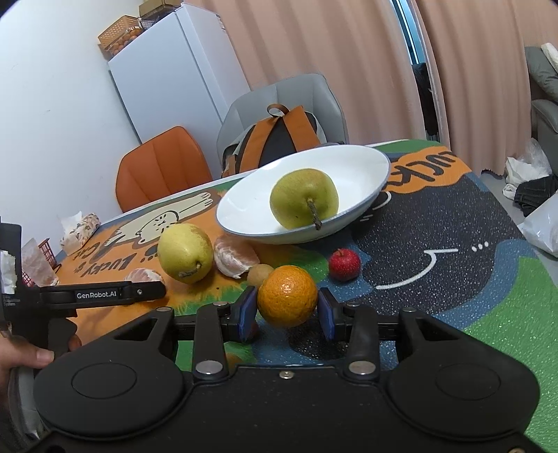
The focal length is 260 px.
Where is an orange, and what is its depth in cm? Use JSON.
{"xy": [287, 296], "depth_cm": 12.3}
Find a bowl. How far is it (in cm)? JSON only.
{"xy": [357, 169], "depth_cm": 31.0}
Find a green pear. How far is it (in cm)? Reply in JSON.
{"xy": [305, 197], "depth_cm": 20.1}
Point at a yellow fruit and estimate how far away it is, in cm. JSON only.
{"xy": [185, 250], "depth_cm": 22.7}
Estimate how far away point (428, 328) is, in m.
0.08
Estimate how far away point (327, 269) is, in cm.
21.7
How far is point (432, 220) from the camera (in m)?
0.22
